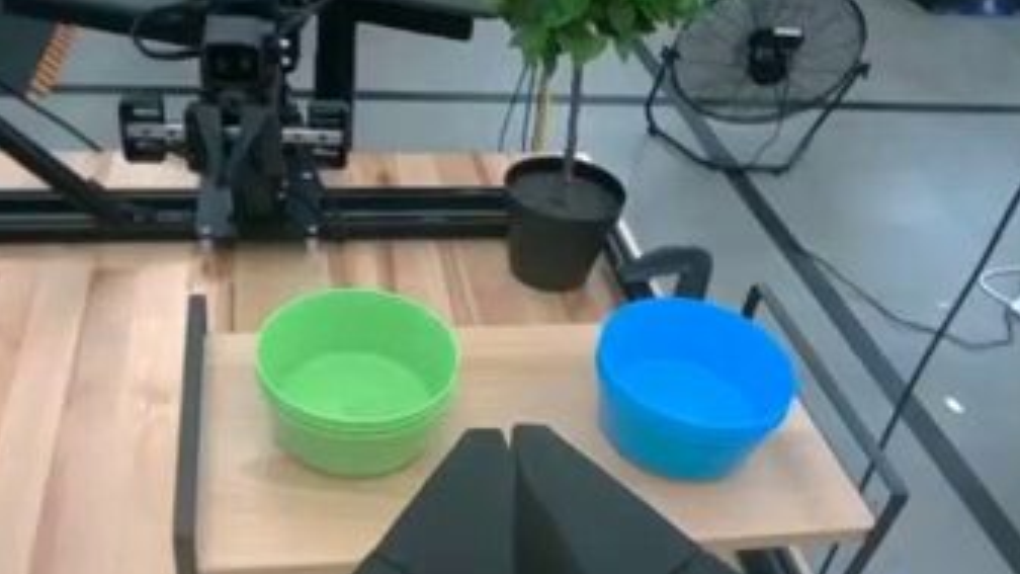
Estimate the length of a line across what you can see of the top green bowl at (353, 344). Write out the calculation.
Actual span ≈ 12.1 cm
Edge pixels: (256, 361), (456, 361)
Span in pixels = 456 - 256 = 200 px
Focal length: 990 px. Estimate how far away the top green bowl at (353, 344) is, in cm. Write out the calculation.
Distance = focal length × actual span / span in pixels = 990 × 12.1 / 200 = 59.9 cm
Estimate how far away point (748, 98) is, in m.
2.887
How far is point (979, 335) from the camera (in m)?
2.369
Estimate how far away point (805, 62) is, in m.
2.805
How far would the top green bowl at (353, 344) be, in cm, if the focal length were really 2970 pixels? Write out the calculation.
Distance = focal length × actual span / span in pixels = 2970 × 12.1 / 200 = 179.7 cm
